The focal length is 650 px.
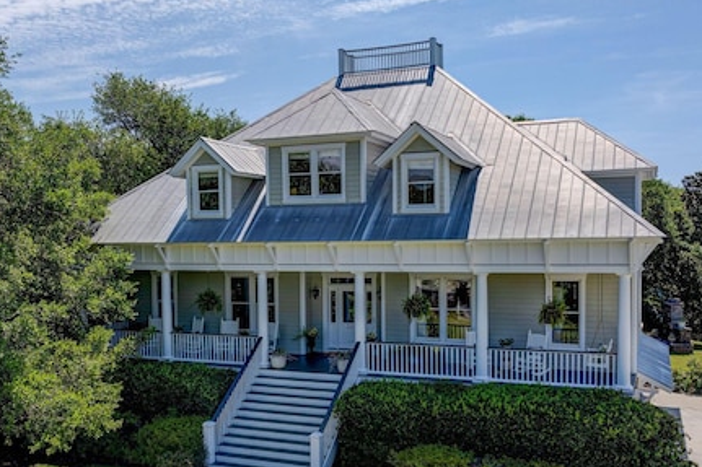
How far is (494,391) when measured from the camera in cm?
1433

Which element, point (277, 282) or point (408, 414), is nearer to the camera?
point (408, 414)

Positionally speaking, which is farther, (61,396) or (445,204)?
(445,204)

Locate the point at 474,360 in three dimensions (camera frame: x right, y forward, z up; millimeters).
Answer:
(3058, 15879, -3141)

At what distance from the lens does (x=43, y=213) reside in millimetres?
14254

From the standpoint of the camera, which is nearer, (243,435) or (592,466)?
(592,466)

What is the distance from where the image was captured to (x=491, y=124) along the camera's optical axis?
19116mm

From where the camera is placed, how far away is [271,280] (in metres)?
20.9

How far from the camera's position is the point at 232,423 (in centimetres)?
1620

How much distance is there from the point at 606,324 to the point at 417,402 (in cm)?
595

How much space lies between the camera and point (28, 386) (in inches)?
472

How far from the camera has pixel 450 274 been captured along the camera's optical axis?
17.7 meters

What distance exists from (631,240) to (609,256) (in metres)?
0.62

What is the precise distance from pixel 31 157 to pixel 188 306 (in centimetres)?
870

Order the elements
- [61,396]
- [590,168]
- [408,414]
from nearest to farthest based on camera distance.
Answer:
[61,396]
[408,414]
[590,168]

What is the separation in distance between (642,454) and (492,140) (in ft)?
30.1

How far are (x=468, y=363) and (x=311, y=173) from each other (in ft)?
22.5

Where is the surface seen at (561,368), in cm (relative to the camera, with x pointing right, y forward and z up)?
(500, 1530, -322)

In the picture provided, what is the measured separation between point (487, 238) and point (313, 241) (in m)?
4.55

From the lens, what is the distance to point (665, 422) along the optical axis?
1294 centimetres

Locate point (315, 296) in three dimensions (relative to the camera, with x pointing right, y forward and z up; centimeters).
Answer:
(-112, 2012, -199)

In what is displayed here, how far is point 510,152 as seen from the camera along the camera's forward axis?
1768 centimetres

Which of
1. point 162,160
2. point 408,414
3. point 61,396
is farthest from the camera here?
point 162,160
